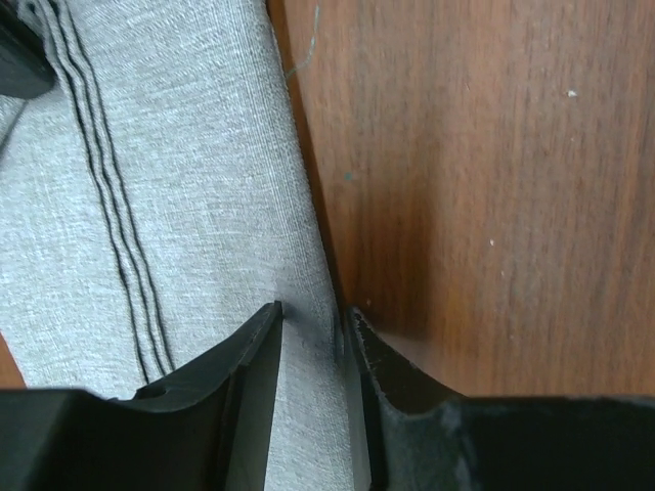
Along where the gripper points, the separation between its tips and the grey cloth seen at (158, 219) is 30 millimeters.
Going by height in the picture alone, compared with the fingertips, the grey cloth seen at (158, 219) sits higher.
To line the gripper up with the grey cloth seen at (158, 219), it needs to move 59 millimeters left.
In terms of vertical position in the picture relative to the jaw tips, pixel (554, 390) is further down.
